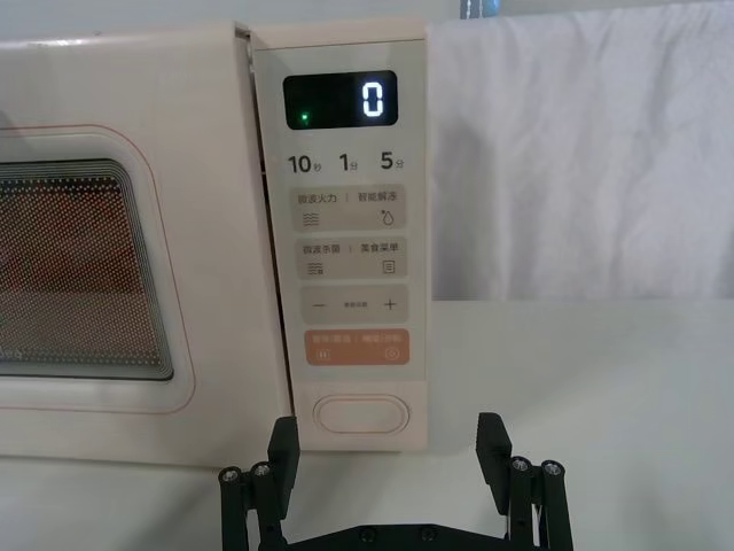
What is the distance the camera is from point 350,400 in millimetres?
269

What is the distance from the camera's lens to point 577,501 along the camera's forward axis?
0.853 ft

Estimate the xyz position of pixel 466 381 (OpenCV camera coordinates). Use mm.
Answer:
(82, 85, 372)

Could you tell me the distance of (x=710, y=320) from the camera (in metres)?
0.45

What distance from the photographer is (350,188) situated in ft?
0.73

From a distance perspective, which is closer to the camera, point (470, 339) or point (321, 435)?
point (321, 435)

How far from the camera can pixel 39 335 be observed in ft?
0.90

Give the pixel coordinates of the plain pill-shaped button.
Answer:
(362, 413)

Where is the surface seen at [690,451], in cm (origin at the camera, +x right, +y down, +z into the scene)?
(21.1, 11.3, 29.1)

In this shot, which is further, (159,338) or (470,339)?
(470,339)

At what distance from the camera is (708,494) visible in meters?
0.26

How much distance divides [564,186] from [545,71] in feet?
0.44

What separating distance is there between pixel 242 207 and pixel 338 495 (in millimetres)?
177

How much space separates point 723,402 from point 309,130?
35.8 centimetres

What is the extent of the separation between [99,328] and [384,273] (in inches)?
6.92

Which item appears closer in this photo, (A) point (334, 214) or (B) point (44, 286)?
(A) point (334, 214)

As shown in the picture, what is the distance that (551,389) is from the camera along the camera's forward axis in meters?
0.36

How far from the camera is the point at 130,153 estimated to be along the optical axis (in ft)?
0.74

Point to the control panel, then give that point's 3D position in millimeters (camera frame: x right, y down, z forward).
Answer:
[344,231], at (-11, -24, 231)
